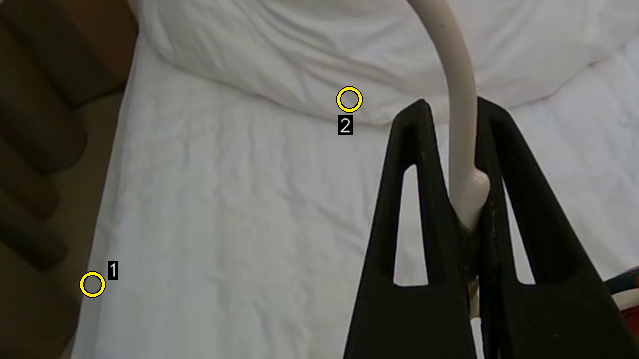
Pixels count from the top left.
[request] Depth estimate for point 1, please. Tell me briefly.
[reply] Approximately 973 mm.
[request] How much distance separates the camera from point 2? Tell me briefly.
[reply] Roughly 1037 mm from the viewpoint.
